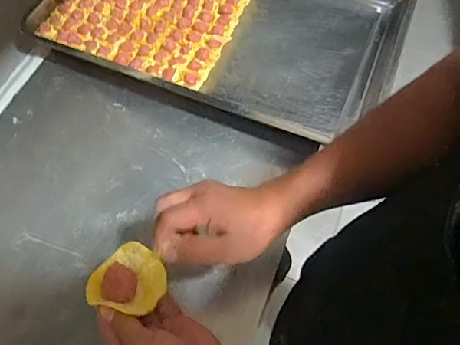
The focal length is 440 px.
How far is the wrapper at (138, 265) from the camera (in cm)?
43.7
